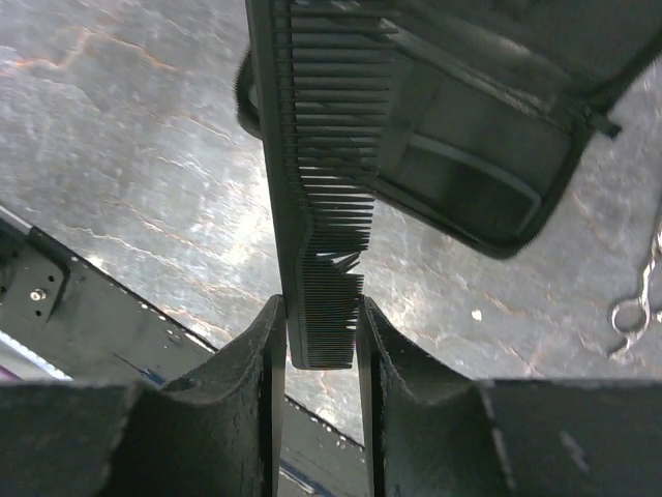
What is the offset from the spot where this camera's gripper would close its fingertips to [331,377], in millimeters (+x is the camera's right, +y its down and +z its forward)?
(4, 84, 182)

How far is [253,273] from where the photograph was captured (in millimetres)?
324

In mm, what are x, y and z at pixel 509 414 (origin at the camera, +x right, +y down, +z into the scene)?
(15, 14, 33)

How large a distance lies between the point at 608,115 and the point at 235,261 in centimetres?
27.5

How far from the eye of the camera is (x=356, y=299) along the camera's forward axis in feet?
0.46

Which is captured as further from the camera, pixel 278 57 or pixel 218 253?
pixel 218 253

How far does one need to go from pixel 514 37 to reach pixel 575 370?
229 mm

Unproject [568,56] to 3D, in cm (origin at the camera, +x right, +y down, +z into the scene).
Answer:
(13.9, -11.2, 23.2)

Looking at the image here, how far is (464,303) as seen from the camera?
29.5cm

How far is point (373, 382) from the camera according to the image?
8.7 centimetres

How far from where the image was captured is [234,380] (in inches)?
3.02

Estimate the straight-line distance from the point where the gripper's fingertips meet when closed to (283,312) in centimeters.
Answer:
2.2

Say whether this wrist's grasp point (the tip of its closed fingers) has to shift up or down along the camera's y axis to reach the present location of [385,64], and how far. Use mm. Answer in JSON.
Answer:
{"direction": "up", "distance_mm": 58}

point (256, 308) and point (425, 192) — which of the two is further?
point (256, 308)

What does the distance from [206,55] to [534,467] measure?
321 mm

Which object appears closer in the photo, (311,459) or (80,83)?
(80,83)

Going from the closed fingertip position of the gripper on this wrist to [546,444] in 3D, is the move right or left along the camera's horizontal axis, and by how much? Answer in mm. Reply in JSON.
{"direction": "right", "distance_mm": 19}

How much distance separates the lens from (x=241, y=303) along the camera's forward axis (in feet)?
1.09

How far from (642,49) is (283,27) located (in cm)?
24.0

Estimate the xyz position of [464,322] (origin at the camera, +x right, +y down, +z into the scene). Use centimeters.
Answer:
(10.0, 5.4, 29.8)

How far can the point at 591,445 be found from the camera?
0.03m

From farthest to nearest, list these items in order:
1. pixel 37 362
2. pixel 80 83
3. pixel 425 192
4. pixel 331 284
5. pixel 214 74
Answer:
1. pixel 37 362
2. pixel 80 83
3. pixel 214 74
4. pixel 425 192
5. pixel 331 284

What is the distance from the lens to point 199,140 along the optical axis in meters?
0.31

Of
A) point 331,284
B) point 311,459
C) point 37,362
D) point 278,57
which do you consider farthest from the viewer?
point 37,362

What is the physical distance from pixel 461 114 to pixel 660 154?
0.12 m

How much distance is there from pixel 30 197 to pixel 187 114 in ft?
0.56

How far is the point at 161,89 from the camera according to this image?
303mm
